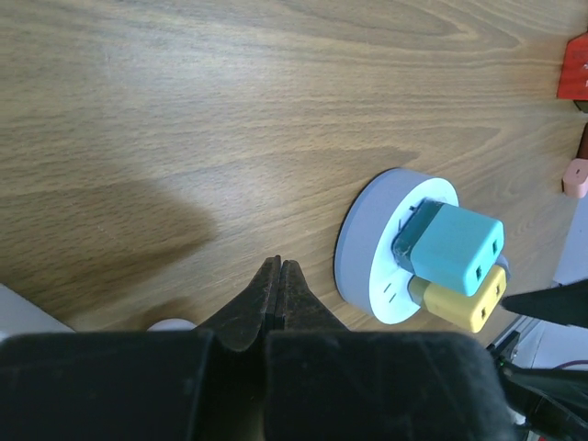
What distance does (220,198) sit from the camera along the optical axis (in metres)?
0.16

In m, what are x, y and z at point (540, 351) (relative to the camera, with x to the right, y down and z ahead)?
(0.550, 0.283, 0.801)

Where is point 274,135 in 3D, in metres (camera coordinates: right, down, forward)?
(-0.010, -0.041, 0.165)

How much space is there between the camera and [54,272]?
122 millimetres

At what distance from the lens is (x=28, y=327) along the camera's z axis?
0.12 m

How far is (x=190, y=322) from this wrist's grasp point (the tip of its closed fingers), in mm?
48

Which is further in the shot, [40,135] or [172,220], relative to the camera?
[172,220]

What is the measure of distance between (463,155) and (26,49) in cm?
28.8

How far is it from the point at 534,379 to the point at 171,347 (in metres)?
0.29

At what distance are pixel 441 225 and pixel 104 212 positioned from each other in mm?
162

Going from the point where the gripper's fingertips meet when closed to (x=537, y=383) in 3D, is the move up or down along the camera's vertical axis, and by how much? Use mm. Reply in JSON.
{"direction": "down", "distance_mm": 92}

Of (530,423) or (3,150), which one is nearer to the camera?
(3,150)

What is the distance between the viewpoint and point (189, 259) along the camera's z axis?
15.5cm

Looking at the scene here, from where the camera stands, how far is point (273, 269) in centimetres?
12.9

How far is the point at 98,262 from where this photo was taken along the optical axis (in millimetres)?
130

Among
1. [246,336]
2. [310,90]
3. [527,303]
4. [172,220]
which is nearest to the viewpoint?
[246,336]

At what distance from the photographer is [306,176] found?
0.610ft

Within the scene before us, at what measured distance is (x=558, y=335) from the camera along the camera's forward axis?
30.20 inches

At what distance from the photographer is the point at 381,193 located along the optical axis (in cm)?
20.9

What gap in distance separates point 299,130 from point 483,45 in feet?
0.61

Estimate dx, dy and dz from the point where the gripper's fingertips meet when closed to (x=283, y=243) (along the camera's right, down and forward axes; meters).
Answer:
(-0.001, -0.007, 0.040)

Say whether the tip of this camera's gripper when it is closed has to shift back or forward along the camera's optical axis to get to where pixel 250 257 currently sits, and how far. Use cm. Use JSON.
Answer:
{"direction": "forward", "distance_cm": 2.8}

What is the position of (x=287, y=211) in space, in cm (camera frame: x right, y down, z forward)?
(-0.5, -0.7, 18.5)

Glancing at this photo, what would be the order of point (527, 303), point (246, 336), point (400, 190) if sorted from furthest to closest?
point (527, 303), point (400, 190), point (246, 336)

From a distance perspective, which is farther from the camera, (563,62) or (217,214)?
(563,62)

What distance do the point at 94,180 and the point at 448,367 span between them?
12.5cm

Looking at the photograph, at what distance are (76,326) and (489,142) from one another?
1.097ft
